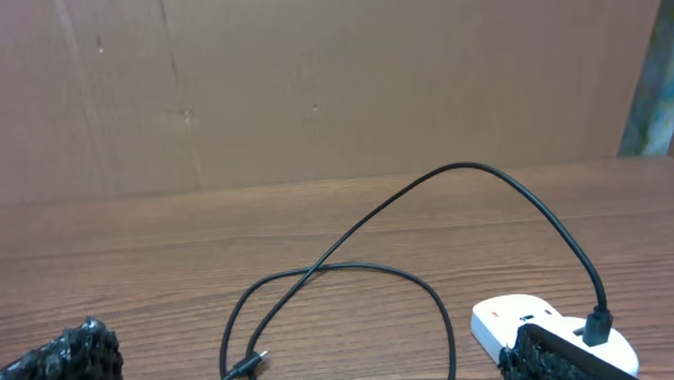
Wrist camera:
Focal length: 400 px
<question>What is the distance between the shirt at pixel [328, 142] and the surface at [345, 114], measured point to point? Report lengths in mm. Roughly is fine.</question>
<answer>not visible</answer>
